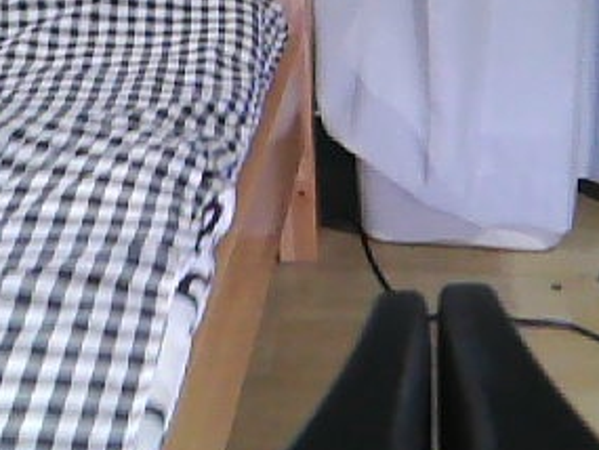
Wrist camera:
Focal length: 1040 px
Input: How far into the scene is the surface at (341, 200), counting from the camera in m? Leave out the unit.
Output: 1.76
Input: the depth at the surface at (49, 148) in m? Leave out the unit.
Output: 0.93
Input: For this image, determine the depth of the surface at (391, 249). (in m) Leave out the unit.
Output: 1.70
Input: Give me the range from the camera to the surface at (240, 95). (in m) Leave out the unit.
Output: 1.08
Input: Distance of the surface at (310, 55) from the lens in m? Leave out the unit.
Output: 1.46
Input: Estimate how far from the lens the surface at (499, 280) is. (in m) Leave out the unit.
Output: 1.60
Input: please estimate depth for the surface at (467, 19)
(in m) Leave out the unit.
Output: 1.45
